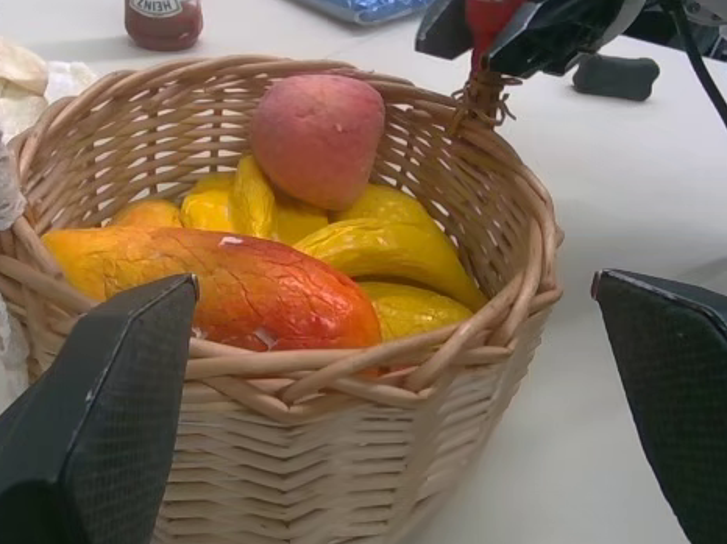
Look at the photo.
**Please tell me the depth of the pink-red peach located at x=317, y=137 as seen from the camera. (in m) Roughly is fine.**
0.26

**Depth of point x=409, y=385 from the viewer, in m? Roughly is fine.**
0.15

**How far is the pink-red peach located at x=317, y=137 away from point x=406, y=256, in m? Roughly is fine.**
0.06

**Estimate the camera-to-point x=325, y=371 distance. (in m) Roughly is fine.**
0.14

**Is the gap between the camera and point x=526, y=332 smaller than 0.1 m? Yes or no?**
no

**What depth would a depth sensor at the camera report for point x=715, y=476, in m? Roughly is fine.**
0.07

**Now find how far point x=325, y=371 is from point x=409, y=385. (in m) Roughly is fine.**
0.02

